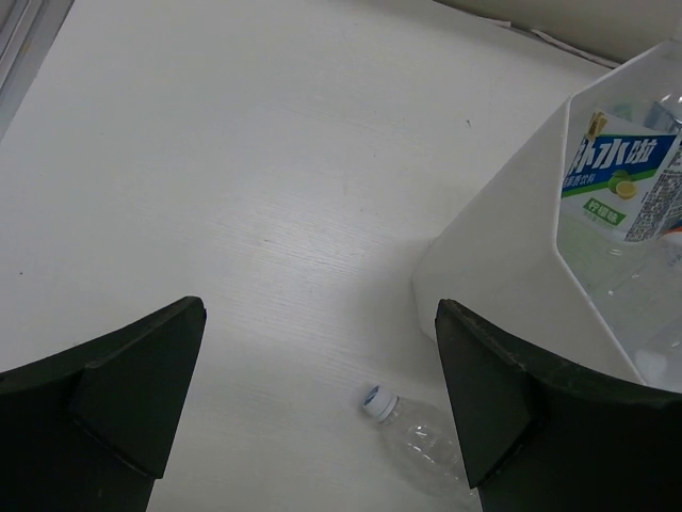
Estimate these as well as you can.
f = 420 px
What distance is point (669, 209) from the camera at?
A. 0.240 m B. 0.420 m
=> A.
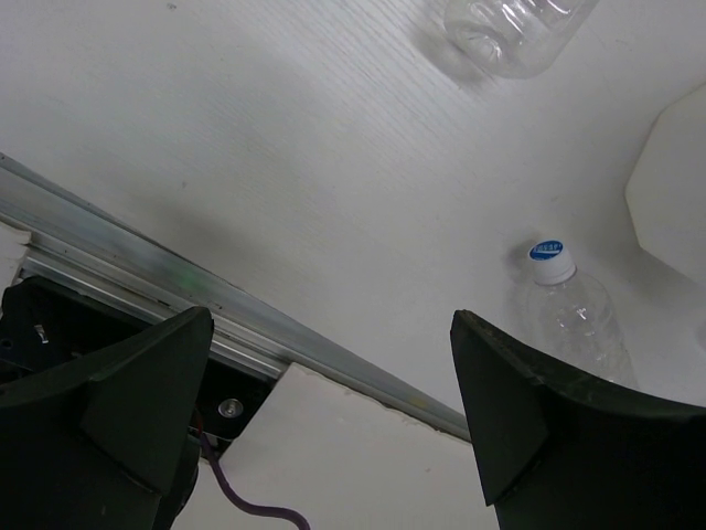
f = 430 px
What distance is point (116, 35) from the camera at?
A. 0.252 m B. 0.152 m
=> A.
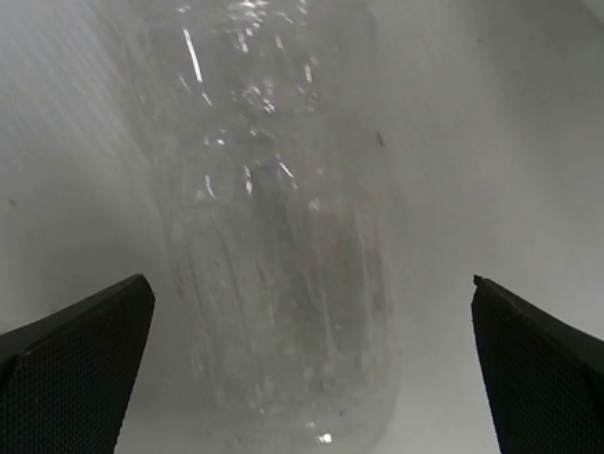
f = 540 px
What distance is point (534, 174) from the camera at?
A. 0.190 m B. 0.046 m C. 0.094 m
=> A.
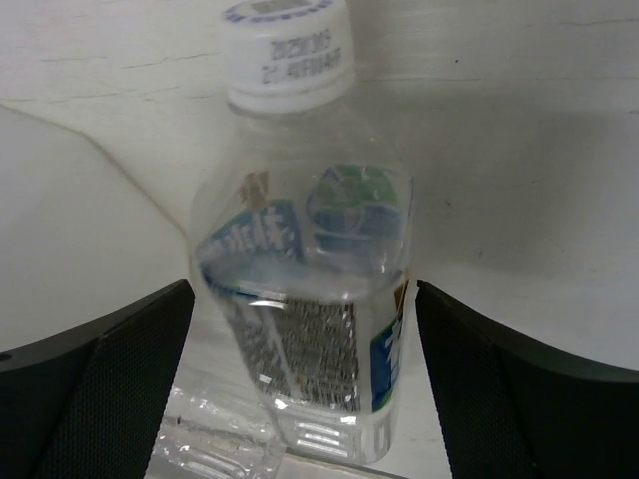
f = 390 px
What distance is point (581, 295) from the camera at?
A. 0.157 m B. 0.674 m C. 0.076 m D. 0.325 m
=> A.
